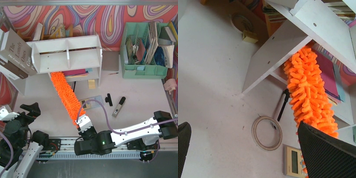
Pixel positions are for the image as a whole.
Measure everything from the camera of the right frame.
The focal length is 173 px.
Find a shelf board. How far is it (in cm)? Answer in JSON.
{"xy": [281, 48], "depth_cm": 38.8}
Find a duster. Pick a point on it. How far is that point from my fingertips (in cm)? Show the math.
Where the fingertips would meet: at (244, 125), depth ≈ 14.9 cm
Duster: at (309, 92), depth ≈ 32.0 cm
Forward = object depth − fingertip depth = 32.0 − 14.9 = 17.1 cm
Right of the fingertips ≈ 12.0 cm
Down from the fingertips ≈ -4.2 cm
Straight-line distance = √(forward² + right² + down²) = √(17.1² + 12.0² + (-4.2)²) = 21.3 cm
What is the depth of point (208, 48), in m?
0.488
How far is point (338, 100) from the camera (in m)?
0.498
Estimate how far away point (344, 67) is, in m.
0.842
